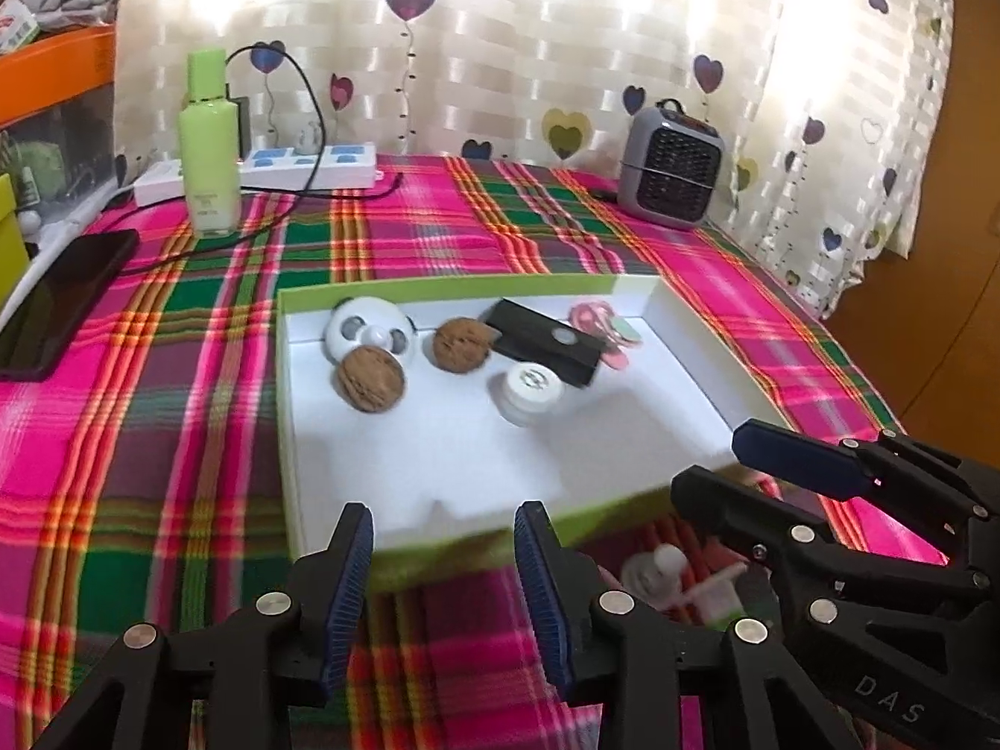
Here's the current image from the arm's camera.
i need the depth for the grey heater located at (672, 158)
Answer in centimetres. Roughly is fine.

~39 centimetres.

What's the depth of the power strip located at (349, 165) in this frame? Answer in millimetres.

~391 millimetres.

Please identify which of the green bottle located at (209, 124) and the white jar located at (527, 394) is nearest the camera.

The white jar.

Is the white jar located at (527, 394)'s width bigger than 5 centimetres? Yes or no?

No.

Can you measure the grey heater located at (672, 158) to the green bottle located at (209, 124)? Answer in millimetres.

~438 millimetres.

